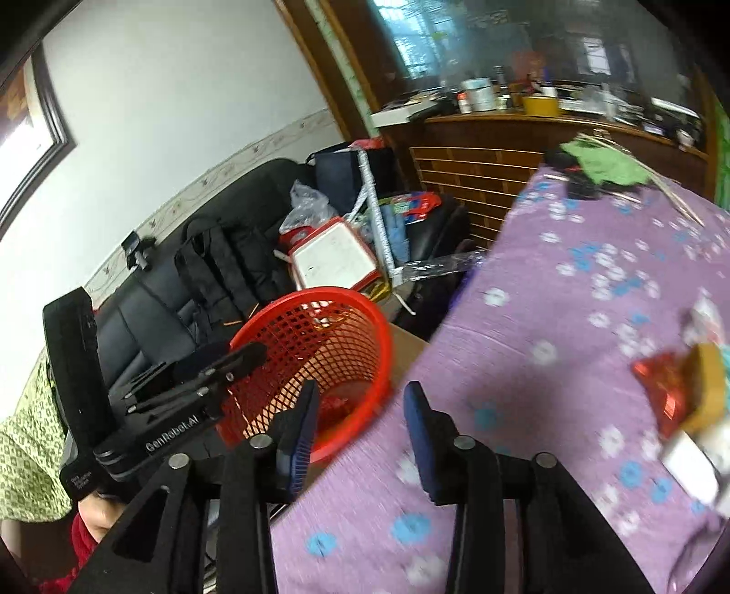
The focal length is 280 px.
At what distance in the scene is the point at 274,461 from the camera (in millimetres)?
72

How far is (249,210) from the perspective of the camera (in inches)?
39.81

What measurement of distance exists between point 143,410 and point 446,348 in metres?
0.252

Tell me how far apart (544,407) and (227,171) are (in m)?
1.394

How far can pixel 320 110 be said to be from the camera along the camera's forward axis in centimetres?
123.6

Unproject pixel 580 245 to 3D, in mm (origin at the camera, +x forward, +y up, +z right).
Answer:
(269, 90, 283)

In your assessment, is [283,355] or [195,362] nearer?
[195,362]

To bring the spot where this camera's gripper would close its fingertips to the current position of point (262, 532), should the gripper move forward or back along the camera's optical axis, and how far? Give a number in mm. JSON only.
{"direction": "back", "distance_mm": 85}

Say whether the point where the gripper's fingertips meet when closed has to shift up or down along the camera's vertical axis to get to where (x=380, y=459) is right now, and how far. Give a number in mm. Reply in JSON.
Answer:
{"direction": "down", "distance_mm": 78}

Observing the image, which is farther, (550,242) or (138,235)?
(138,235)

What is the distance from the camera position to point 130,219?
0.850 metres

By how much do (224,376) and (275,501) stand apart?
114 mm

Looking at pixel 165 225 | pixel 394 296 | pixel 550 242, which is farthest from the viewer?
pixel 165 225

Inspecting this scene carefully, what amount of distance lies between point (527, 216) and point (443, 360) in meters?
0.267

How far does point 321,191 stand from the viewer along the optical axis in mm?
1032

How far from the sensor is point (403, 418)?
0.730 ft

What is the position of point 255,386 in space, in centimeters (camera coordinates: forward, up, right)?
(32.5, -8.8, -13.1)

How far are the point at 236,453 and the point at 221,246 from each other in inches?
29.67

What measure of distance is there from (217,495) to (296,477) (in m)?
0.025

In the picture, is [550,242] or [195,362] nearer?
[195,362]

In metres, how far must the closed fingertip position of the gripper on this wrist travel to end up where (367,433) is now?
0.118

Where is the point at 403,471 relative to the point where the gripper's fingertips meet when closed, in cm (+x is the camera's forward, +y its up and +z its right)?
(5.9, -8.2, 3.2)

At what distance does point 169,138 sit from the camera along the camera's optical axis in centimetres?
83.5

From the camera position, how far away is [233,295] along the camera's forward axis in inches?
29.35

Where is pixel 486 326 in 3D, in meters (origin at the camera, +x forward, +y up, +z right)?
(0.252, -0.011, 0.122)

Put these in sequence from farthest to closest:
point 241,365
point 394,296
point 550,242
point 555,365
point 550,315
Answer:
point 394,296, point 550,242, point 550,315, point 555,365, point 241,365

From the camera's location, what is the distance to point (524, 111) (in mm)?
521
